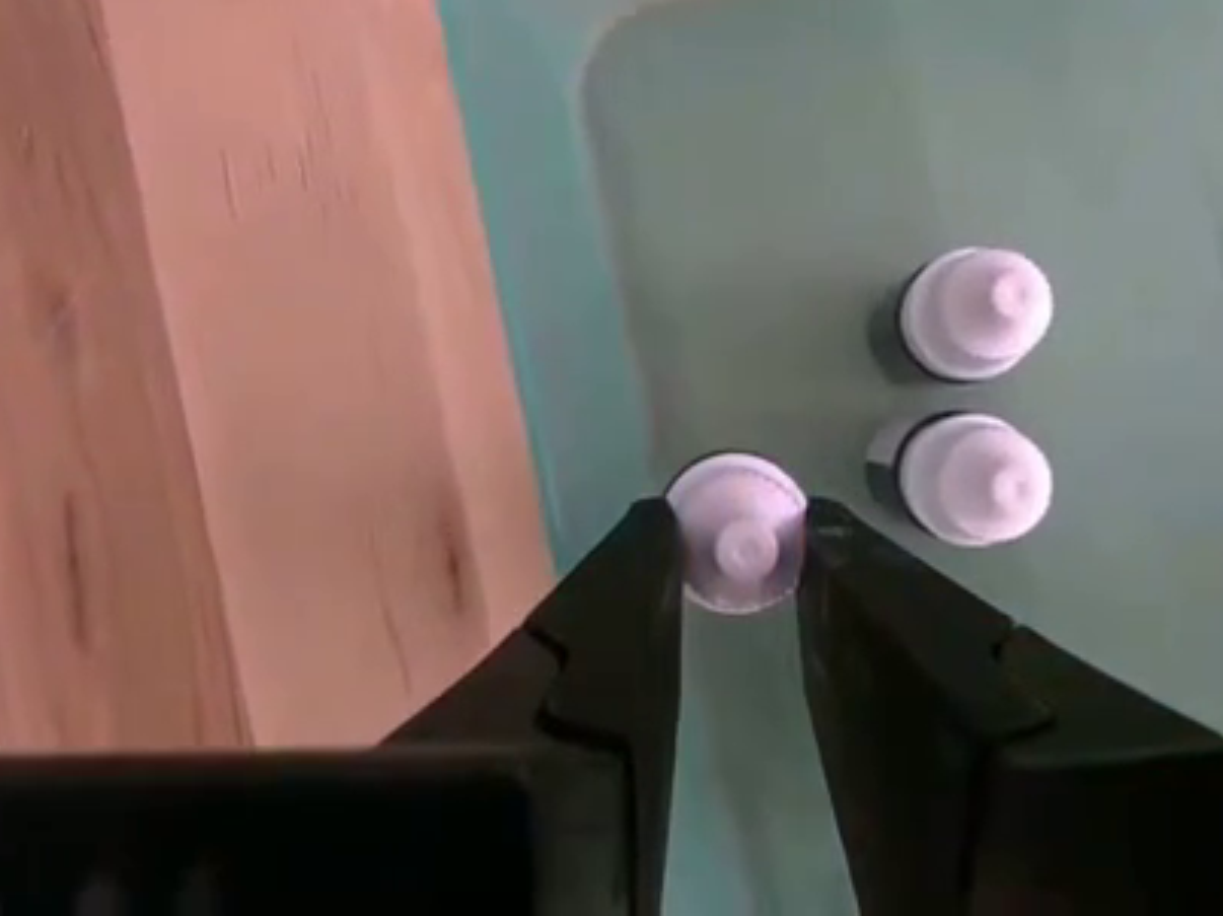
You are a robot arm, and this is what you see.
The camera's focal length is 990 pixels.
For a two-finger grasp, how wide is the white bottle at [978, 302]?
0.021 m
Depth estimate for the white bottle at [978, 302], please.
0.130 m
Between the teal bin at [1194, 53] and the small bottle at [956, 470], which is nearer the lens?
The small bottle
